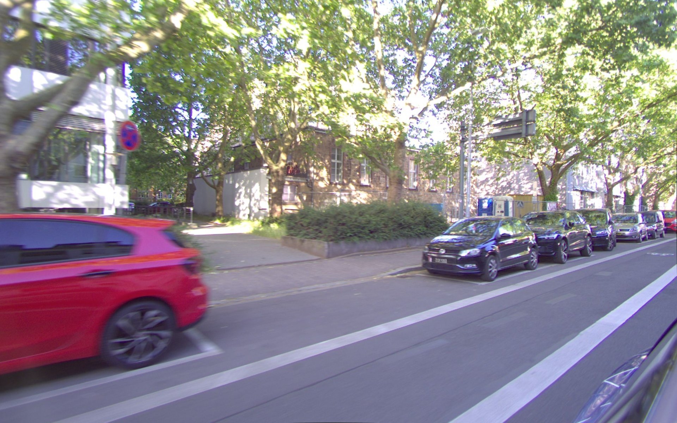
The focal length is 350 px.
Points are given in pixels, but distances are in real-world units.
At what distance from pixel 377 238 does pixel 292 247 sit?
9.06ft

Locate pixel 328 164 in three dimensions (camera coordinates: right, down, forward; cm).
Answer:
(-48, -351, 2978)

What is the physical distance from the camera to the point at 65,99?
21.6 ft

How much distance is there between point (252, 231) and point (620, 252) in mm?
14893

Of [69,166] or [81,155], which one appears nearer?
[69,166]

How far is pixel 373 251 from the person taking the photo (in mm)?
11199

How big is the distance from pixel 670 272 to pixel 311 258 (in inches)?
359

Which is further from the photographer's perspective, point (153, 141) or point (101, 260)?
point (153, 141)

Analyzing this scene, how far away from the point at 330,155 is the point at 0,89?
24403 millimetres

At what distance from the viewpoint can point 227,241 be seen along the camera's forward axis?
12.6m

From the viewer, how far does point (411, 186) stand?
3734 centimetres

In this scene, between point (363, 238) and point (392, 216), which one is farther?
point (392, 216)

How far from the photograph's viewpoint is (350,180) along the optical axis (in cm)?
3147

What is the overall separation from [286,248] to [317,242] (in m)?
1.31

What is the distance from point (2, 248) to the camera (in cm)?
290

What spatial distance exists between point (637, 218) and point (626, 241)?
5.60 ft

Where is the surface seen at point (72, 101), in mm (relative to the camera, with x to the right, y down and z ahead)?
(-4951, -1935, 6627)

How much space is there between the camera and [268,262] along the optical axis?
29.6 feet

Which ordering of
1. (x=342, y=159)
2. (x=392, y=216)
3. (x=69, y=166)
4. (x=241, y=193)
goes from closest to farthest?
(x=392, y=216) < (x=69, y=166) < (x=241, y=193) < (x=342, y=159)

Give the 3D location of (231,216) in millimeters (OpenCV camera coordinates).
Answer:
(-7503, 666, 25550)

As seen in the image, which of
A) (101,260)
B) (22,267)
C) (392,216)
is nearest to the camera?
(22,267)

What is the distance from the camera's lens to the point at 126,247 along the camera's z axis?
360cm

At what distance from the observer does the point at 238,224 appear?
2123 cm
